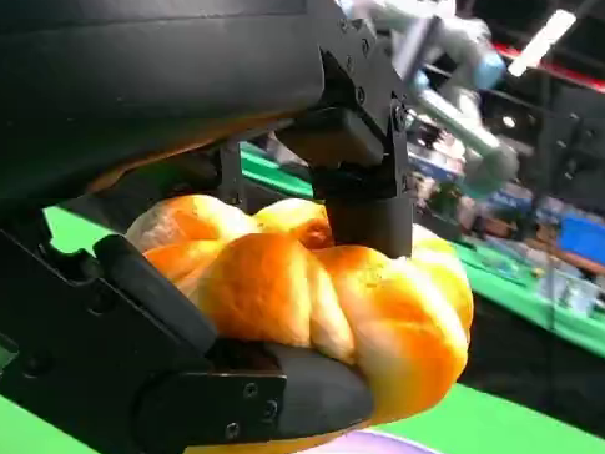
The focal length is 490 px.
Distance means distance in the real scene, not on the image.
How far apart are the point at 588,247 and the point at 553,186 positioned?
140.0cm

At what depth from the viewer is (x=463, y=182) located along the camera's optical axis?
167.3 cm

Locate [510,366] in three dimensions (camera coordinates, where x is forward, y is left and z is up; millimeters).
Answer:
(856, -375, -252)

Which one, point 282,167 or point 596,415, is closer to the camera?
point 596,415

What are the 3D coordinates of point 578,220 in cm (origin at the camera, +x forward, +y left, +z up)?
(94.0, -54.7, 1.4)

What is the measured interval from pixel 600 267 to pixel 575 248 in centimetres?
6.6

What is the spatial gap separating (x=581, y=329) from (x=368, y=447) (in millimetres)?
681

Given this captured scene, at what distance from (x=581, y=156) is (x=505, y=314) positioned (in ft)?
5.167

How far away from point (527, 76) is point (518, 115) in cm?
30.6

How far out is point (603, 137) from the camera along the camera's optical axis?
2053mm

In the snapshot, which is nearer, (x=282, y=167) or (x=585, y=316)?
(x=585, y=316)

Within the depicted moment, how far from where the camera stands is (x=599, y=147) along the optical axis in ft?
6.763

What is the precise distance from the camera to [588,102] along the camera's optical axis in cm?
210.5

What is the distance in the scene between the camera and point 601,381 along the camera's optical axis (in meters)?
0.806

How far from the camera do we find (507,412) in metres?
0.501

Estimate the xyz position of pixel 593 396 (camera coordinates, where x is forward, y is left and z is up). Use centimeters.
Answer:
(80.8, -50.3, -29.4)

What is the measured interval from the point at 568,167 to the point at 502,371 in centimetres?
161.1

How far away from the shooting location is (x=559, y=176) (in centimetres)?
215.3

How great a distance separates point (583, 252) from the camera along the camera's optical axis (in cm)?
91.0

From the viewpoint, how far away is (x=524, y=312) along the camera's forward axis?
33.92 inches
